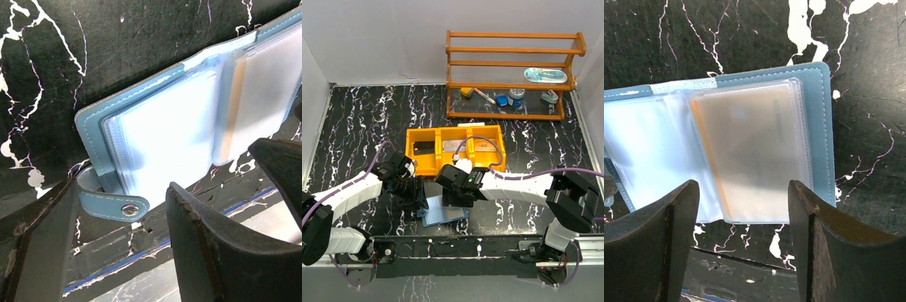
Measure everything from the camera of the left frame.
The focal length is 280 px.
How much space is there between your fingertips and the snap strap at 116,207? 1.6 centimetres
